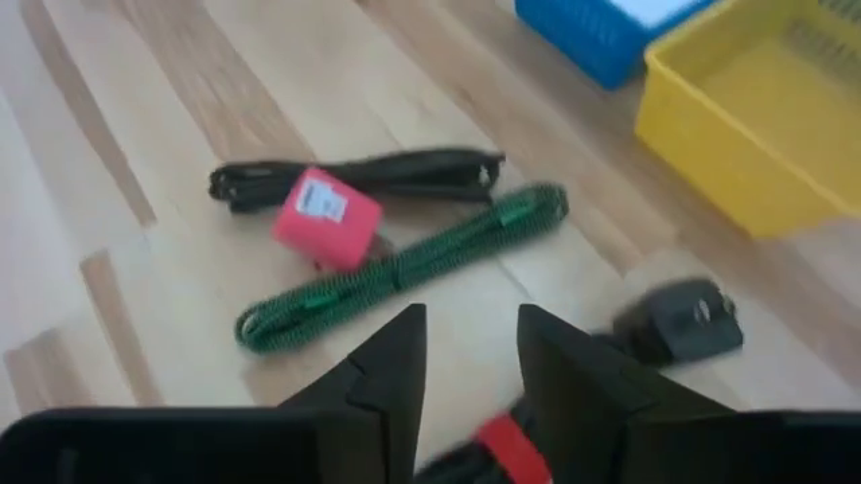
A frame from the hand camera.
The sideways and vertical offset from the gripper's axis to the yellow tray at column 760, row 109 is 189 mm right and 40 mm up.
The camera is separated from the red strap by 169 mm.
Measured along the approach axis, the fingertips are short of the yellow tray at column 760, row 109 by 180 mm.
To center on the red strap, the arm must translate right.
